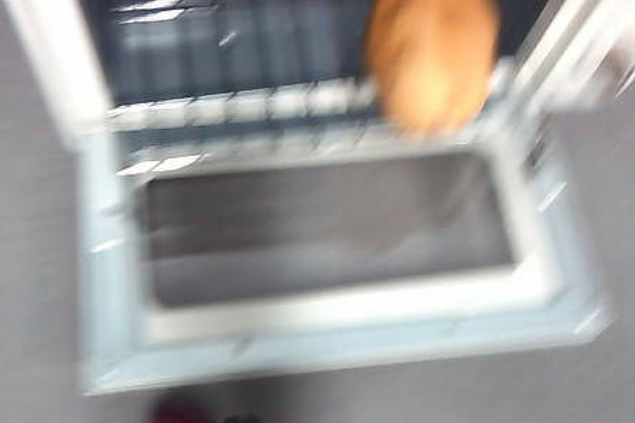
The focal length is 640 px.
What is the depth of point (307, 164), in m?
0.453
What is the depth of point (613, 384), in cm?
41.1
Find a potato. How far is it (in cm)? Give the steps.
Position in the image: (434, 17)
Edge pixels: (365, 50), (495, 50)
Size in pixels = 495 - 365 = 130 px
True size ≈ 6.0 cm
Distance from the camera = focal length × true size / size in pixels = 640 × 6.0 / 130 = 29.5 cm
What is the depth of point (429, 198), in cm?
44.7
